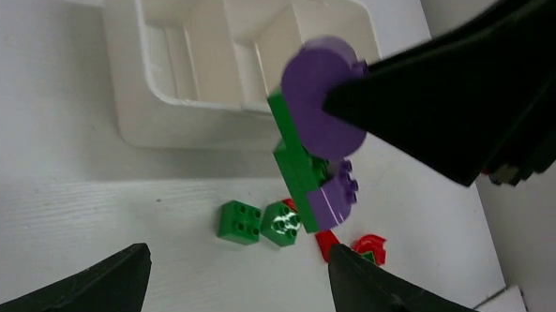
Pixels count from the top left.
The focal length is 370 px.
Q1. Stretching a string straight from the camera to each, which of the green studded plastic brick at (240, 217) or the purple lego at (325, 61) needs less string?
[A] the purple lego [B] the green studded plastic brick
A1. A

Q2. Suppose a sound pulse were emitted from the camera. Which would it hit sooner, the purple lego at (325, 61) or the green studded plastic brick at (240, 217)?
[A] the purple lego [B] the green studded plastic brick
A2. A

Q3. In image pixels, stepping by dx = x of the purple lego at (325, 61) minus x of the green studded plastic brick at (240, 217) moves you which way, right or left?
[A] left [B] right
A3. B

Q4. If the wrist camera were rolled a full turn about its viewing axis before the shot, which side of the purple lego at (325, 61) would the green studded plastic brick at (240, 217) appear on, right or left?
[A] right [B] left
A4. B

